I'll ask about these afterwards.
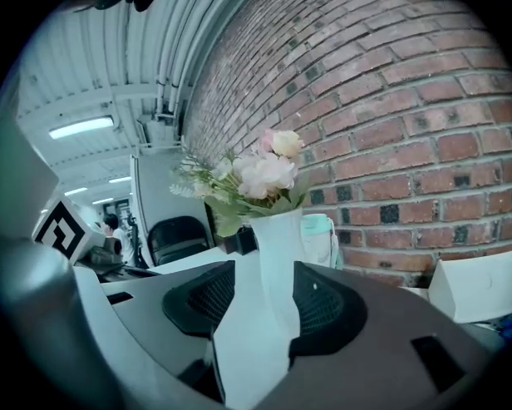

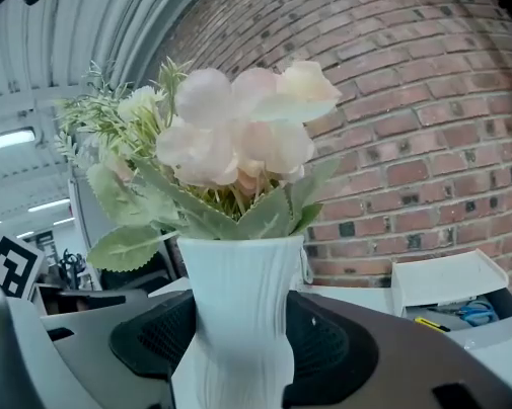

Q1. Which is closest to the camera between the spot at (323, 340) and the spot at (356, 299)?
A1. The spot at (323, 340)

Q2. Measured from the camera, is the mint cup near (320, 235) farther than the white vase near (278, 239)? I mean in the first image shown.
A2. Yes

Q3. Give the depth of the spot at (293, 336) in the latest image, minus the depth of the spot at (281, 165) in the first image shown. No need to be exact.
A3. -58 millimeters

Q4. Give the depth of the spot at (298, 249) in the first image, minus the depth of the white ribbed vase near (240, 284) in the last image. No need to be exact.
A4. 94 millimeters

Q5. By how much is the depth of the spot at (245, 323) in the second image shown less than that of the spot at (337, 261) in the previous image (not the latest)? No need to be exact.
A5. 179 millimeters

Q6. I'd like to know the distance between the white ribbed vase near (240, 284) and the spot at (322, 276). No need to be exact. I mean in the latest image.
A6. 482 millimeters

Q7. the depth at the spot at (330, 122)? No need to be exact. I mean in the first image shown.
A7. 250 millimeters

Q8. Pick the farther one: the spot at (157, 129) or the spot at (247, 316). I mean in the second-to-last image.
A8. The spot at (157, 129)

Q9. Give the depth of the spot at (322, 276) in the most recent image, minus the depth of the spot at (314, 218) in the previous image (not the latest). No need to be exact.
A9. 183 millimeters

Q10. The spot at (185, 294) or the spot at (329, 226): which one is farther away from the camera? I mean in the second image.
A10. The spot at (329, 226)

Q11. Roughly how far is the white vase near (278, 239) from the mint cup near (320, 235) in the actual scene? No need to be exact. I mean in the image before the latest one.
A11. 144 millimeters

